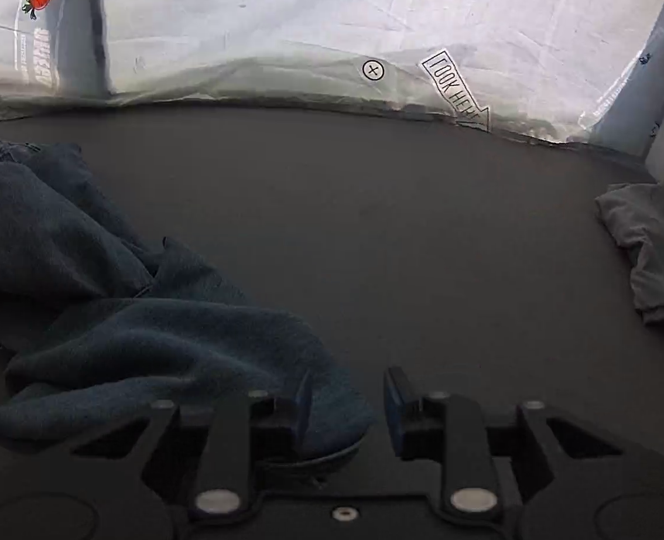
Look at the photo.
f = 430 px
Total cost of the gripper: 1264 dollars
- Need the closer of the surface at x=92, y=78 and the surface at x=611, y=290 to the camera. Use a full sentence.
- From the camera's viewpoint, the closer of the surface at x=92, y=78 and the surface at x=611, y=290 is the surface at x=611, y=290.
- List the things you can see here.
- Blue denim-like garment, grey fabric, printed sheeting, black gripper
- From where this photo was taken, how far away is the point near x=399, y=225? Use a full sentence.
- From the lens, the point near x=399, y=225 is about 0.441 m away.
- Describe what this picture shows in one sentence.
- A black two-fingered gripper is held over a dark surface with a crumpled blue garment on the left, a bit of grey fabric on the right and pale printed sheeting along the back.
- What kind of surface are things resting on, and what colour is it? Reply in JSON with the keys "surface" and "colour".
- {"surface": "flat, smooth surface", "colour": "dark grey"}
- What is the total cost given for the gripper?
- 1264 dollars
